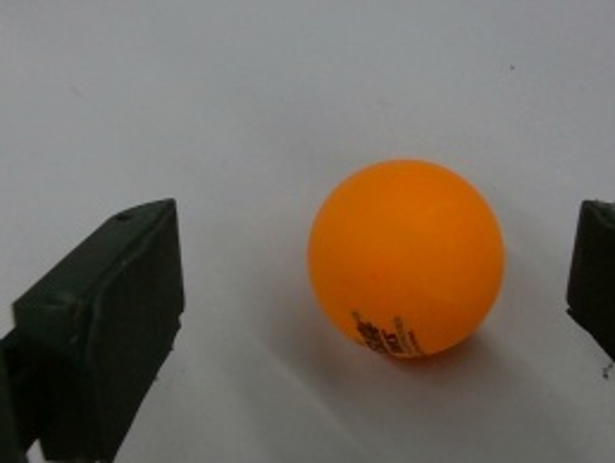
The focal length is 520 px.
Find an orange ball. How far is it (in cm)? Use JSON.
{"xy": [406, 239], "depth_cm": 9.2}
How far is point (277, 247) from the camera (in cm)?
13.1
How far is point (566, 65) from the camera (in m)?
0.166
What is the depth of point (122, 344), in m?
0.068
